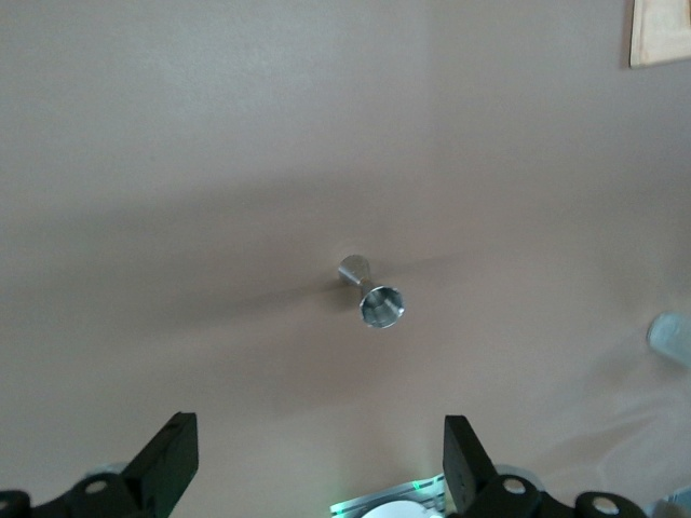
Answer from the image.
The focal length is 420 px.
Report the depth value at the point at (300, 169). Give it in cm. Number only.
47.9

Relative to the camera, is the point at (299, 458) farther off than the point at (595, 463)? Reply YES or NO.
NO

distance camera the point at (385, 62)
Give it in cm. Number only.
46.4

Could you work out the distance between the point at (299, 458) and the point at (300, 169), in cm? Number only.
42.0

Can you tell how far the point at (569, 366) is from the camera, in cm? Number only.
70.1

depth from camera for the point at (254, 180)
Give it in cm. Number only.
47.0

